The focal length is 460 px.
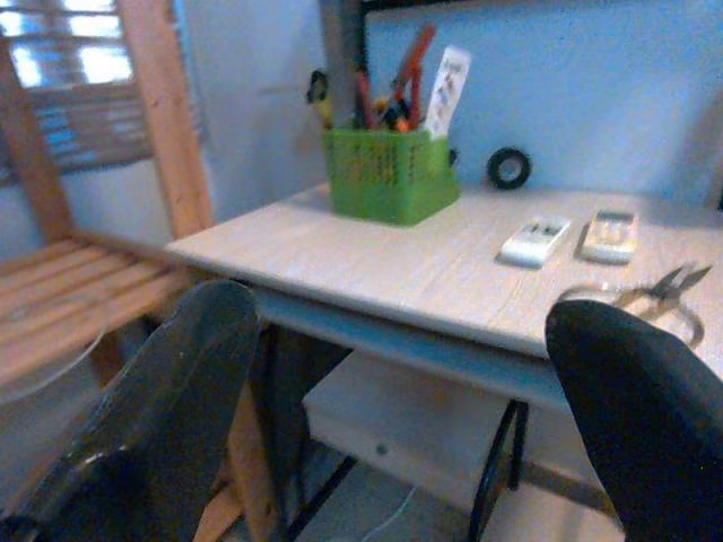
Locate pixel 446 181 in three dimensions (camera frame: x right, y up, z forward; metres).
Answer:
(0.116, 0.131, 0.657)

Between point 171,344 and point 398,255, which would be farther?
point 398,255

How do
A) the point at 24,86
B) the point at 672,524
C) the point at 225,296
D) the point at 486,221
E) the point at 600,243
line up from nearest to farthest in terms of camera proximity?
1. the point at 672,524
2. the point at 225,296
3. the point at 600,243
4. the point at 486,221
5. the point at 24,86

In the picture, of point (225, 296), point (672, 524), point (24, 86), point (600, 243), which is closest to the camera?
point (672, 524)

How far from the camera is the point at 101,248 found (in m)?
0.82

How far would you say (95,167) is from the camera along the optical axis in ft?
3.06

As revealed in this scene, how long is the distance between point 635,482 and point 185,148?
0.62 meters

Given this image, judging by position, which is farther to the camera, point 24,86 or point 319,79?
point 24,86

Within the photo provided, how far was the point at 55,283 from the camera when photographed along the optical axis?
0.69 meters

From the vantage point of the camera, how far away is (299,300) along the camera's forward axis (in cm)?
55.3

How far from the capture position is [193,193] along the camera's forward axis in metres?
0.62

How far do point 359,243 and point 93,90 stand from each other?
27.98 inches

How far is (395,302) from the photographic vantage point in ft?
1.38

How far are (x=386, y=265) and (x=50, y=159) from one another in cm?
74.5

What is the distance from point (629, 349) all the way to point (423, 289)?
0.36 metres

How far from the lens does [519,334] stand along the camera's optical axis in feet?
1.18

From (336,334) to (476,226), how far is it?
0.23m

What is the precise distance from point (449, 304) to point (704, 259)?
269mm

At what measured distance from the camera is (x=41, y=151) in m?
0.84

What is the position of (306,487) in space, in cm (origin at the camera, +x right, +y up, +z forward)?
(-11.7, -42.9, 91.9)

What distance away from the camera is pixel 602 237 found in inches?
18.99

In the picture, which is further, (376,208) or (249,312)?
(376,208)

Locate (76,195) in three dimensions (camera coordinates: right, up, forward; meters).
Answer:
(-0.581, 0.155, 0.918)
